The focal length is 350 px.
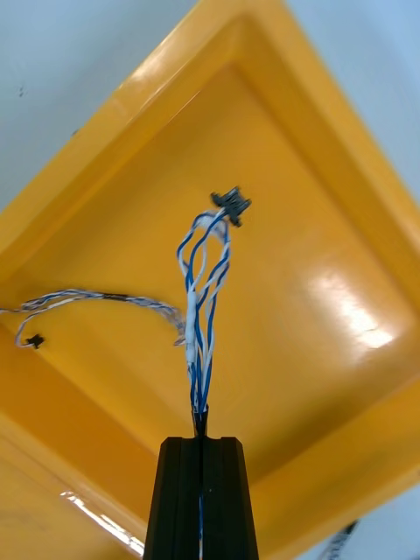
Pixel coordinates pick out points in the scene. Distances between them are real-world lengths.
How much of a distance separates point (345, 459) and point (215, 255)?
21.4 cm

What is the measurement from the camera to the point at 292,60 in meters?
0.177

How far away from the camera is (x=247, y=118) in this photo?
244mm

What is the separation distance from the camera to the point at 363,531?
0.372 meters

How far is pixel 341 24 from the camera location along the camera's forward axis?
0.230m

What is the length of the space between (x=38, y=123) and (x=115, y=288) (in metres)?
0.131

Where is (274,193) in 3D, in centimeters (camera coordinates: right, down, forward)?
(5.4, -6.5, 26.0)

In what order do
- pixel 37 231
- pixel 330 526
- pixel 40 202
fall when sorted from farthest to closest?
pixel 330 526 > pixel 37 231 > pixel 40 202

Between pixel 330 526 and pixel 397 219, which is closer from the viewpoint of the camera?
pixel 397 219

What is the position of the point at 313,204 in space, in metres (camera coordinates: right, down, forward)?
(0.085, -0.058, 0.263)

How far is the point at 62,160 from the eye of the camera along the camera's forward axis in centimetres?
18.8

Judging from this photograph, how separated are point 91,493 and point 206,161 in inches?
10.39

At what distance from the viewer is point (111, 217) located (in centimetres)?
26.1

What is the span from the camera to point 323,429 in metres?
0.325

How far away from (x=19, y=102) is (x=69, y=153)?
0.093m

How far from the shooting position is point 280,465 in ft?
1.106

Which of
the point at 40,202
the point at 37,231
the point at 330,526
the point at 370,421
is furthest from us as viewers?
the point at 370,421

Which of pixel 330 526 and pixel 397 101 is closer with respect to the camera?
pixel 397 101

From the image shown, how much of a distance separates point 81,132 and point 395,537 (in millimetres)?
496

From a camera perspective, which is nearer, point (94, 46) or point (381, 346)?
point (94, 46)

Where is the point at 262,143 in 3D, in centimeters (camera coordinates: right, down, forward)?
(4.4, -9.8, 24.9)

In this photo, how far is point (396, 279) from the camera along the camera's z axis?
0.276m
